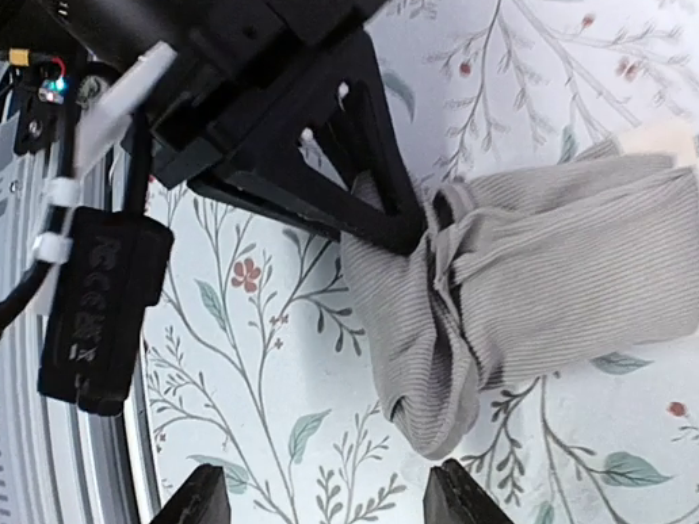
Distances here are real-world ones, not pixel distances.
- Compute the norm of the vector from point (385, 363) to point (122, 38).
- ~133 millimeters
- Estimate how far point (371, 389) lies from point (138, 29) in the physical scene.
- ~153 millimeters
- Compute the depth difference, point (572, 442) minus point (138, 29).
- ~53 millimeters
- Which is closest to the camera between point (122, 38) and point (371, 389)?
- point (122, 38)
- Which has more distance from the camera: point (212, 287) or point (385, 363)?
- point (212, 287)
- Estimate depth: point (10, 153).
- ~294 millimeters
